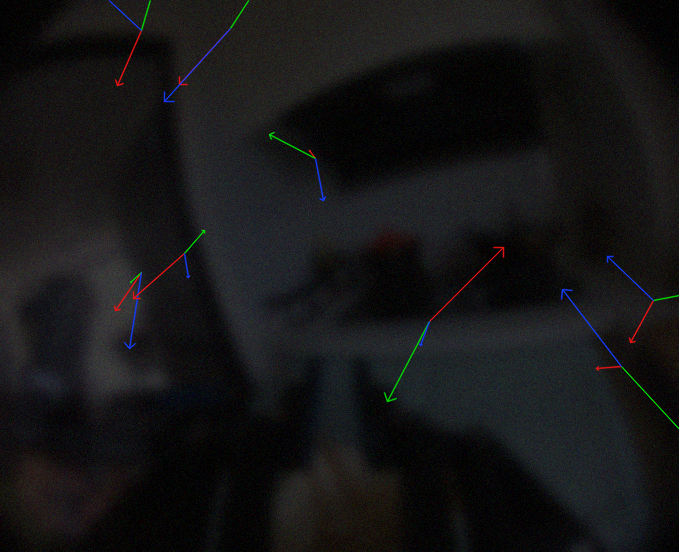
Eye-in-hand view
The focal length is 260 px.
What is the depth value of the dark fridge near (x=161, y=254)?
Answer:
924 mm.
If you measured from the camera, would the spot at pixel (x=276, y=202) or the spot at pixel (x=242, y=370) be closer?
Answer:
The spot at pixel (x=242, y=370).
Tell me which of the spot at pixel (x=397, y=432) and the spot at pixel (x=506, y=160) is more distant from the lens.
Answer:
The spot at pixel (x=506, y=160).
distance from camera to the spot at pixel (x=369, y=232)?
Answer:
1149 mm.
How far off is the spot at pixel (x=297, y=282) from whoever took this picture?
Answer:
1071 mm.
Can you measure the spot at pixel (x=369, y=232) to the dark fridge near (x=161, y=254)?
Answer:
928 mm.
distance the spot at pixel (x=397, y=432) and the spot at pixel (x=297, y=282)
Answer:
1017 mm.
